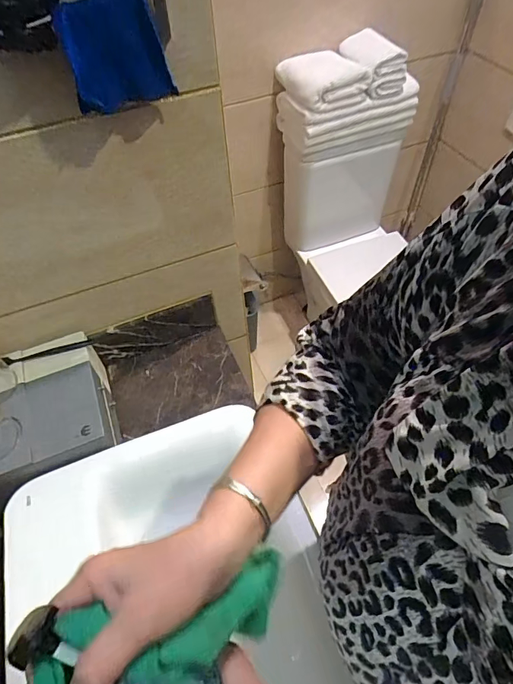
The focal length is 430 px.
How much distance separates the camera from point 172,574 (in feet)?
0.91

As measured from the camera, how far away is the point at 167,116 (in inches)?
25.93

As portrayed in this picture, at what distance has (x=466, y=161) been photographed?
1669 mm

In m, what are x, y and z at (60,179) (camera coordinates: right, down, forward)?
(-0.304, -0.252, 0.675)

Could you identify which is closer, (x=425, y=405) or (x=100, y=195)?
(x=425, y=405)

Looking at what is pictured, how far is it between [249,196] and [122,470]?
1098 millimetres

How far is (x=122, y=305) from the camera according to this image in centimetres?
89.0

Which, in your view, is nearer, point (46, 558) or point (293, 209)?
point (46, 558)

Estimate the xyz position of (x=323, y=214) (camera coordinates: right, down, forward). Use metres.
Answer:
(0.245, -0.464, 1.583)

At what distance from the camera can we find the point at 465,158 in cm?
166.6

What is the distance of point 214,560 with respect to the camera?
11.51 inches

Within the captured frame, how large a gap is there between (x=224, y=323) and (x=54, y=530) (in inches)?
22.17

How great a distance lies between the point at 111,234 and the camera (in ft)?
2.58

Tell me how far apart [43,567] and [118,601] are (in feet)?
1.73

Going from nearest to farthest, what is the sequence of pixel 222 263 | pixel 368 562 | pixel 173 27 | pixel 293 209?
pixel 368 562 < pixel 173 27 < pixel 222 263 < pixel 293 209

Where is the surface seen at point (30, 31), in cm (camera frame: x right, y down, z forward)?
(-25.6, -35.2, 49.4)

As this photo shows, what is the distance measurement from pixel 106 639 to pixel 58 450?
537mm

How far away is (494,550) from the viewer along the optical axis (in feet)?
0.63

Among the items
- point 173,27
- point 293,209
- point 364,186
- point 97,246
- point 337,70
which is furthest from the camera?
point 293,209

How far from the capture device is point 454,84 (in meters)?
1.51

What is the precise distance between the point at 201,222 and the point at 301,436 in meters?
0.59

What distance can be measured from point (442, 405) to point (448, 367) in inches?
1.04
